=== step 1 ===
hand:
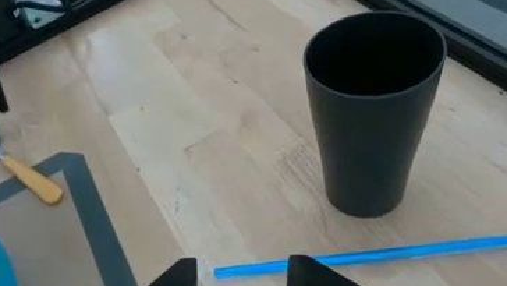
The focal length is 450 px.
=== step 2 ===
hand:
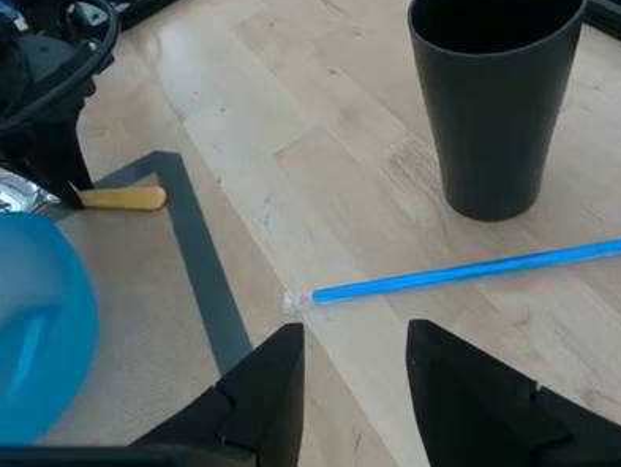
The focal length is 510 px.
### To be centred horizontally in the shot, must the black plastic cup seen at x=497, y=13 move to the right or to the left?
left

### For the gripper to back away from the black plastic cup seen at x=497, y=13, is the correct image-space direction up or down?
down

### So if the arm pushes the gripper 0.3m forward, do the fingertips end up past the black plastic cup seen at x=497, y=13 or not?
yes

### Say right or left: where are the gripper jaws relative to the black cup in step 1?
left

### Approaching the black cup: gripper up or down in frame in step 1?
up

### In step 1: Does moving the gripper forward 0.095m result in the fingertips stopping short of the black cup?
yes

